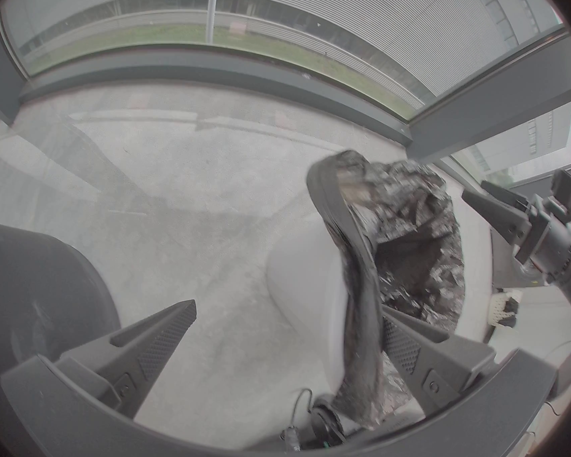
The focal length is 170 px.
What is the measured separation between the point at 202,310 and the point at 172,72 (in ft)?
1.641

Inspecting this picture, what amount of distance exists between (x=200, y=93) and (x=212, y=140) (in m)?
0.132

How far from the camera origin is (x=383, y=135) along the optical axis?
1.575 ft

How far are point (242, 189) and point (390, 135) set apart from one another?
20.05 inches

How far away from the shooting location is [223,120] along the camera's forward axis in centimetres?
31.0

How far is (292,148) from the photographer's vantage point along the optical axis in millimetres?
360

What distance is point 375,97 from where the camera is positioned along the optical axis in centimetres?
42.9

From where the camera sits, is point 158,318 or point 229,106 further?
point 229,106

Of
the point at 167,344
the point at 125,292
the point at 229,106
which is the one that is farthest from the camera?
the point at 229,106

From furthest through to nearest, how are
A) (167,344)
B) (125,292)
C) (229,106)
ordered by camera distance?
(229,106)
(125,292)
(167,344)

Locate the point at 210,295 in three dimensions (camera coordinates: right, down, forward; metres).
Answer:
(-0.131, 0.119, 0.281)

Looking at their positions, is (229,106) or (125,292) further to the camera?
(229,106)

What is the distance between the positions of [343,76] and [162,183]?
20.76 inches

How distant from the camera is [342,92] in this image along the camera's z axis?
0.382 m

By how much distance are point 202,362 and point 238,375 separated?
0.254 feet

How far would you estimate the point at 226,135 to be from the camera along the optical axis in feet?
1.020

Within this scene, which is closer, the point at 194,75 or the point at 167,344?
the point at 167,344

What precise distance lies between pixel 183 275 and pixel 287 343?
24.1 centimetres

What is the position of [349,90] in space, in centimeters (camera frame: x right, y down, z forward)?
(18.6, -38.5, 39.1)

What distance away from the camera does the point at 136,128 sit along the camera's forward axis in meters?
0.239

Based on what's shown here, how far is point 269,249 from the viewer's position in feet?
1.067

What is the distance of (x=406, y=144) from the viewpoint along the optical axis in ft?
1.650

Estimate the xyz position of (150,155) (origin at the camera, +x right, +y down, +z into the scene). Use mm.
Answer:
(-253, -134, 254)
